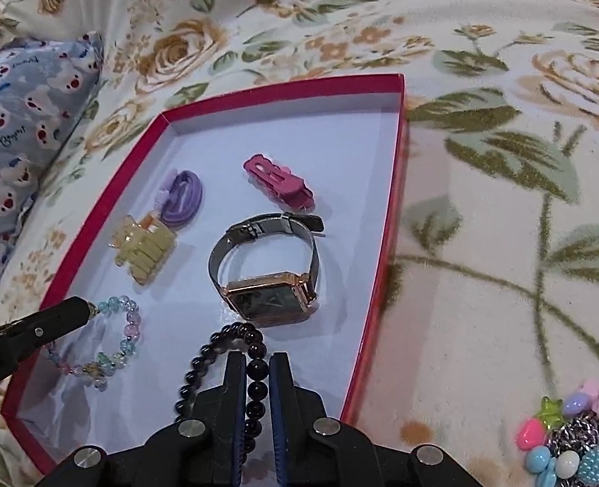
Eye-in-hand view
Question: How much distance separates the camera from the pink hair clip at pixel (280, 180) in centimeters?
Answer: 19.7 cm

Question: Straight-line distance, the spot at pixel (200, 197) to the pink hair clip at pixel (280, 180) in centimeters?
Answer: 6.5 cm

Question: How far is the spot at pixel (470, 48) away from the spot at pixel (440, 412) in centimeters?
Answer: 27.3 cm

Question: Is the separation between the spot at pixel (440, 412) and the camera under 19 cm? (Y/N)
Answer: Y

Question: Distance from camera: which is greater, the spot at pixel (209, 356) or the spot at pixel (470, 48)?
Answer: The spot at pixel (470, 48)

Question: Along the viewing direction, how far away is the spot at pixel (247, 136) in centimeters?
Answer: 25.0 cm

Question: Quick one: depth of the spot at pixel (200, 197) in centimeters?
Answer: 22.7 cm

